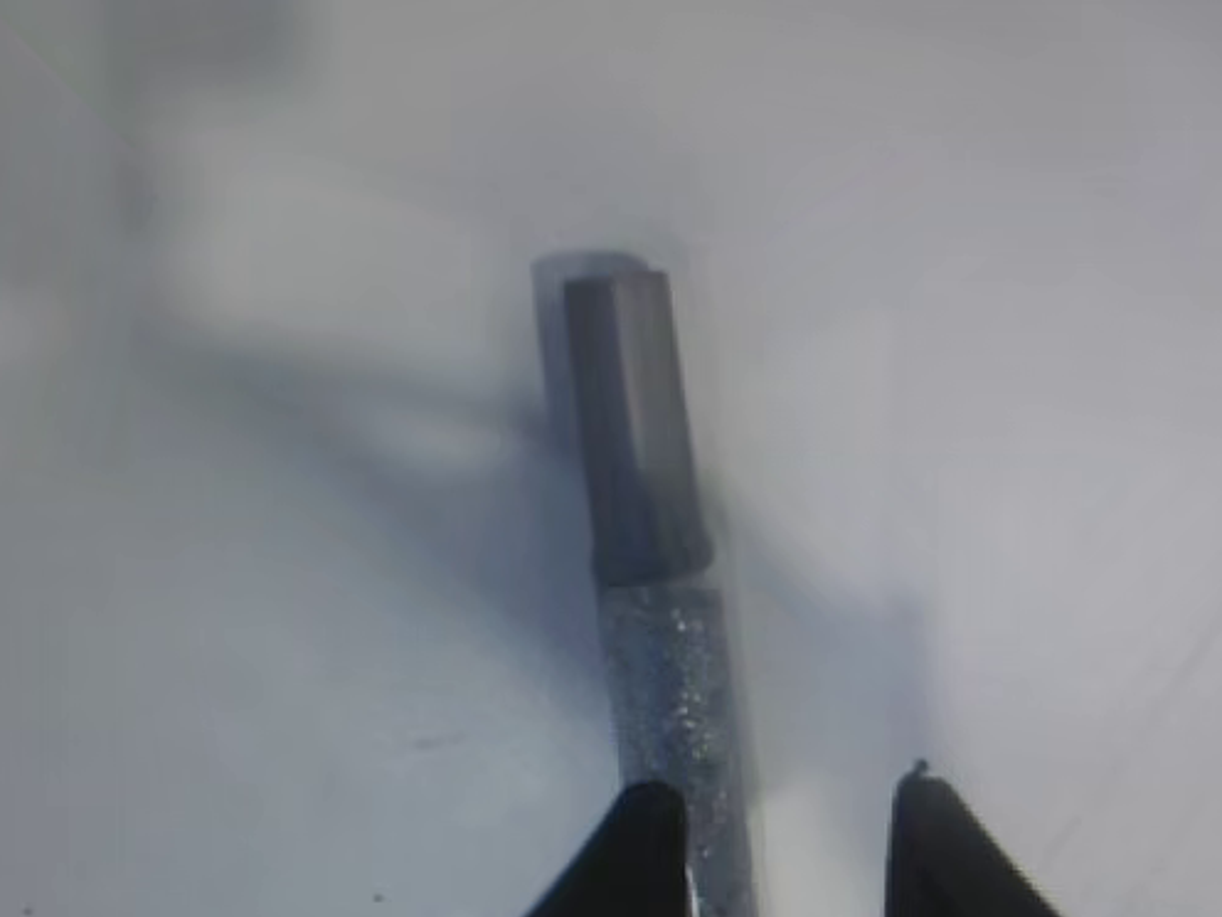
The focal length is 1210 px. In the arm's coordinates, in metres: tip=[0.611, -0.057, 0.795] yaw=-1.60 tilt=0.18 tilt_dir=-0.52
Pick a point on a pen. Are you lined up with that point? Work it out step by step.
Pen: pixel (649, 664)
Going straight down, the gripper lands at: (768, 761)
Offset right in the picture ≈ -0.014 m
Offset up in the picture ≈ 0.015 m
Picture right, in the arm's axes = (cos(yaw), sin(yaw)) = (cos(-1.60), sin(-1.60)) = (-0.029, -1.000)
Picture up, in the arm's axes = (-sin(yaw), cos(yaw)) = (1.000, -0.029)
Move = offset right × picture right + offset up × picture up = -0.014 × (-0.029, -1.000) + 0.015 × (1.000, -0.029) = (0.015, 0.014) m
Goal = tip + move = (0.611, -0.057) + (0.015, 0.014) = (0.626, -0.043) m
Distance to move = √(0.015² + 0.014²) = 0.021 m
Lined up (within 0.02 m)? 0.021 ≥ 0.02, so no
